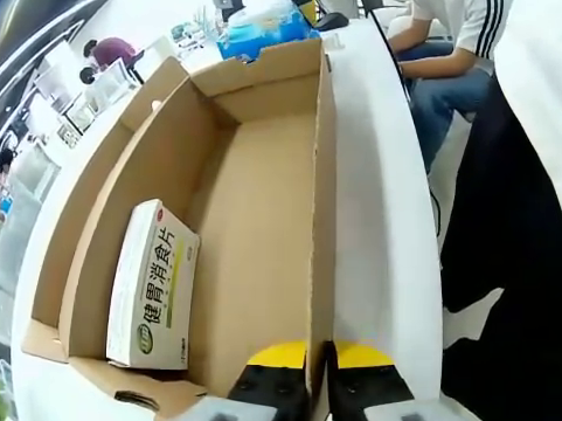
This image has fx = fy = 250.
Depth of pixel [355, 220] from the viewer?
Options: 3.6 in | 7.4 in
7.4 in
Depth of the small medicine carton at pixel [153, 288] from the viewer?
Options: 3.8 in | 6.0 in
6.0 in
Depth of pixel [245, 240] from the viewer?
Options: 5.5 in | 8.1 in | 11.9 in | 17.6 in
8.1 in
